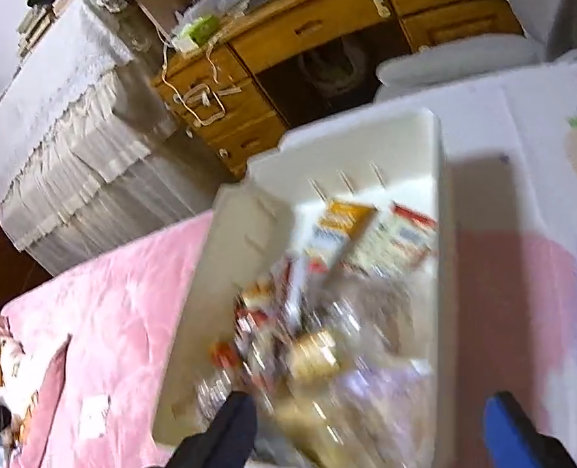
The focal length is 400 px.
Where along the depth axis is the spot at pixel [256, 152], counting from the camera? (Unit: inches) approximately 59.1 in
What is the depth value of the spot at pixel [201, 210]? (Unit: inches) approximately 63.5 in
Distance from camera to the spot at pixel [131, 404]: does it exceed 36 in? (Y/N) N
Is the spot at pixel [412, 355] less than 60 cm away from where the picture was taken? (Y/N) Y
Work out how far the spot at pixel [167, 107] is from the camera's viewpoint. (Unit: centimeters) approximately 146.7 cm
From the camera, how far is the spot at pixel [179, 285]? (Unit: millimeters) approximately 773 mm
